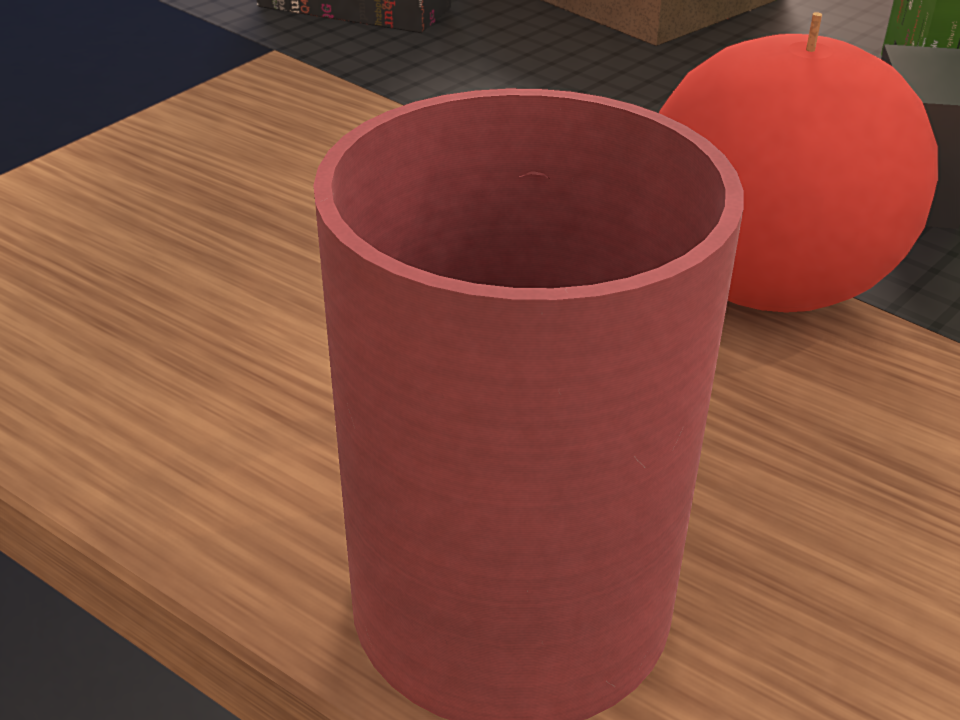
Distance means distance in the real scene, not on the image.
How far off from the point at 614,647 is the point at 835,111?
159 mm

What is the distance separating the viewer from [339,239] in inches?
6.99

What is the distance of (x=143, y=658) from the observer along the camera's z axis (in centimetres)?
132.4

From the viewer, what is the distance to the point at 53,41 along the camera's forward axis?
2.778 m

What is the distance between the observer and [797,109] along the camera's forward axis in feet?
0.980

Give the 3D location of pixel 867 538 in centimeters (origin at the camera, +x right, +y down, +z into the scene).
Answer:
(9.4, 4.3, 27.4)

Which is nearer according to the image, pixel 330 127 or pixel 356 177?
pixel 356 177

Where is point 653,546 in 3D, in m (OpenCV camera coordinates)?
(0.032, 0.035, 0.211)

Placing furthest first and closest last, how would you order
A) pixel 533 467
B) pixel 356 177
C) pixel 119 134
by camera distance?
pixel 119 134 → pixel 356 177 → pixel 533 467

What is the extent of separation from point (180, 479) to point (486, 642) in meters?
0.110

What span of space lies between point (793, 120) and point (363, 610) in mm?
169

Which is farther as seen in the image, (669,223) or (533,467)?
(669,223)

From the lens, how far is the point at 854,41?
52.0cm

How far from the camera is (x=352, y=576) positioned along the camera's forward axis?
23.8cm

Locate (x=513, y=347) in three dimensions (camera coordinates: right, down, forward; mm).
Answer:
(5, -2, 170)

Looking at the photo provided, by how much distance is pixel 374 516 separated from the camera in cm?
21.0

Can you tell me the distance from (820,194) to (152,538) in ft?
0.628

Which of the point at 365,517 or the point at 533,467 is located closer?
the point at 533,467

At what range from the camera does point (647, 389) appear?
182 millimetres

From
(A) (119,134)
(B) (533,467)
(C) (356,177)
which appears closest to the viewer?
(B) (533,467)

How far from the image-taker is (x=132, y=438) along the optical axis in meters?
0.300

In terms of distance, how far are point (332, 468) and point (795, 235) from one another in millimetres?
138
